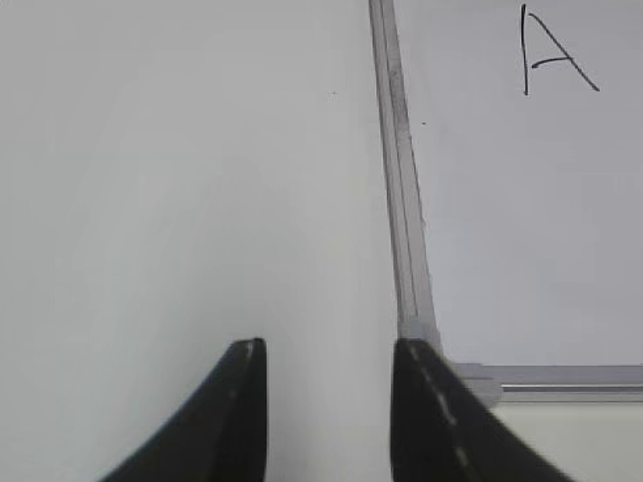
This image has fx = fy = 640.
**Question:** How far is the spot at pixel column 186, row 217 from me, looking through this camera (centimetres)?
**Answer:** around 41.9cm

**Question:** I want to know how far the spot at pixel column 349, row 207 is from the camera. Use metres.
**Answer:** around 0.421m

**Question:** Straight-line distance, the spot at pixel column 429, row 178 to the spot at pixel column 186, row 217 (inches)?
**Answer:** around 6.4in

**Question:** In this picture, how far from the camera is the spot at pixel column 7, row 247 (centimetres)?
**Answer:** around 40.9cm

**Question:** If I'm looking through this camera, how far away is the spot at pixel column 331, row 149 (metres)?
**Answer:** around 0.450m

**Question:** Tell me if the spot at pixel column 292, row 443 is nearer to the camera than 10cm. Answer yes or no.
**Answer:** no

